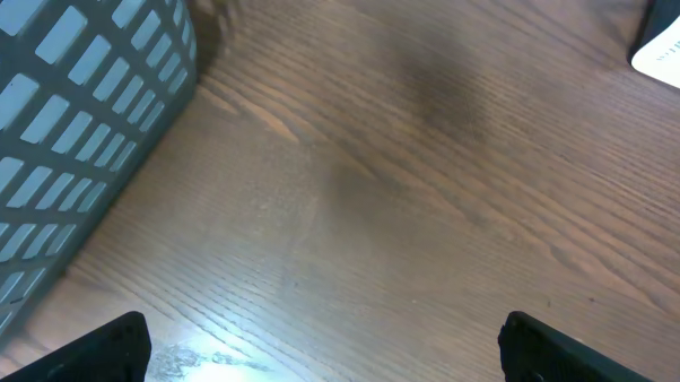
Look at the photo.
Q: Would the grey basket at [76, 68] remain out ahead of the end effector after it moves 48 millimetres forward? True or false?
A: true
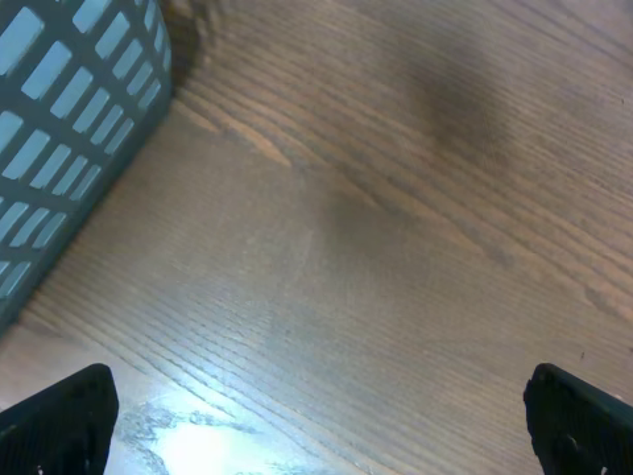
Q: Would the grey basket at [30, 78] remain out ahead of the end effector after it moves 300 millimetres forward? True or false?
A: false
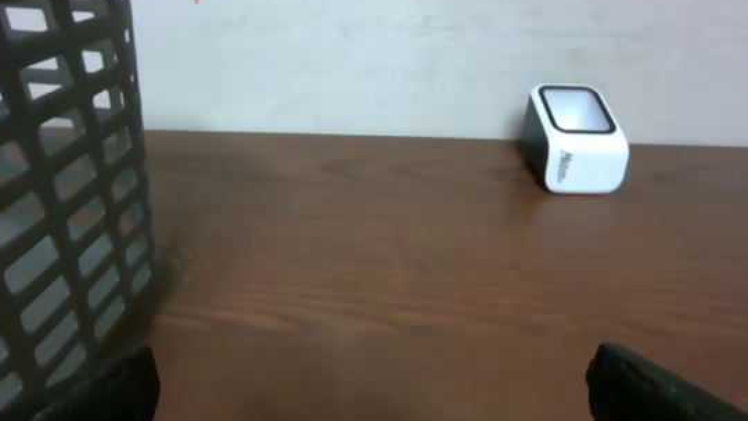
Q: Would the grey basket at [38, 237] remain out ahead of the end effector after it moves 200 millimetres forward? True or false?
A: false
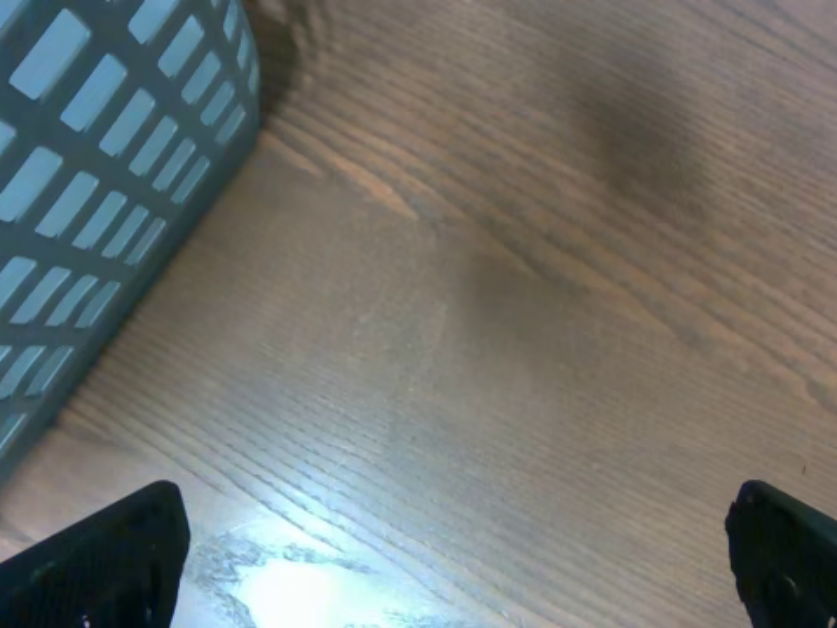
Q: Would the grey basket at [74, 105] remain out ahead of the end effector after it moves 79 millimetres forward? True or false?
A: true
